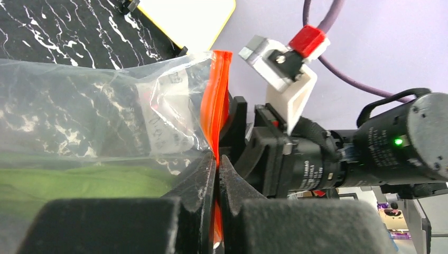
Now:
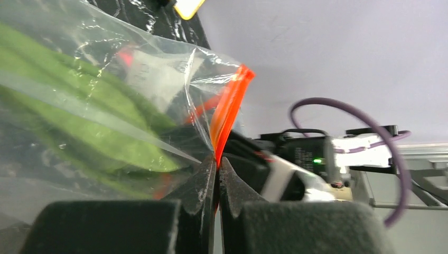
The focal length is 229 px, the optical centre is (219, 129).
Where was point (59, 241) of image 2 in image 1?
on the gripper
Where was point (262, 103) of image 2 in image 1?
hidden
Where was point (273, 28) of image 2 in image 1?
hidden
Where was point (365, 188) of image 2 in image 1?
[416, 207]
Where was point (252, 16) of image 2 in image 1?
hidden
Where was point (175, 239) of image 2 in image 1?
on the gripper
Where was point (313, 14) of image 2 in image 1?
hidden
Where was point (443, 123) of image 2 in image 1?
out of view
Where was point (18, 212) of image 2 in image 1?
hidden
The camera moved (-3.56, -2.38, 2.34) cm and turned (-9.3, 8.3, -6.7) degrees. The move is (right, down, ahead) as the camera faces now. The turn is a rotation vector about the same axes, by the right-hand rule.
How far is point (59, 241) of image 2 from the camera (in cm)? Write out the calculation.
In image 1: it moves with the camera, so can't triangulate
Depth by eye ~ 3.0 cm
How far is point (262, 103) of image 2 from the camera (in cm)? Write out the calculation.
In image 1: hidden, so can't triangulate
Depth by eye ~ 80.6 cm
